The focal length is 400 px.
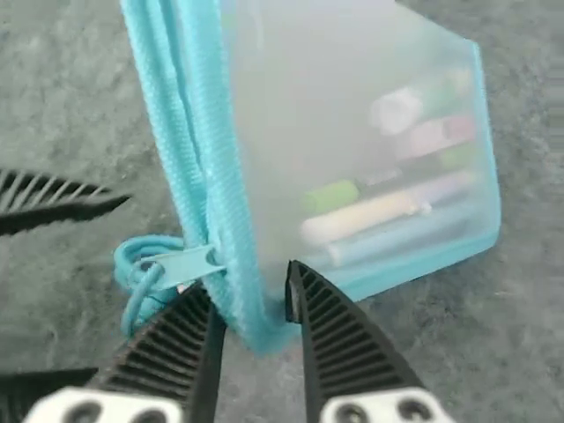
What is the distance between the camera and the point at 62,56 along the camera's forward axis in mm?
243

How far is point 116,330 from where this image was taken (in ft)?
0.699

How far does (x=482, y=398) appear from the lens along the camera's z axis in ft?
0.720

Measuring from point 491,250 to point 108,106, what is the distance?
0.246 metres

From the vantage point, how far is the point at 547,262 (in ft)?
0.791

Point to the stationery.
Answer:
[388,212]

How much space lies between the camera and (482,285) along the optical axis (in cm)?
23.4

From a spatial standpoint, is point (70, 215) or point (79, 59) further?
point (79, 59)

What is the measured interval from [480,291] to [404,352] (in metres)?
0.059

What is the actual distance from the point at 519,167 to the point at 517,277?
0.070m

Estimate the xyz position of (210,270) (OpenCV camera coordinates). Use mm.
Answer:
(-23, 17, 113)

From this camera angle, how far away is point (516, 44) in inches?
11.03

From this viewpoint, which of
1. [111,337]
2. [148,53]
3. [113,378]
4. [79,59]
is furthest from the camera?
[79,59]

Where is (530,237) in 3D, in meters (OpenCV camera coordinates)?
(0.148, 0.016, 0.244)

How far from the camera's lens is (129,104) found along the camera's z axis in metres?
0.241

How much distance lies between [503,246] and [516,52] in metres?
0.141

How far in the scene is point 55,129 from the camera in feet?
0.768

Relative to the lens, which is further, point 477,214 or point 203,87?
point 477,214
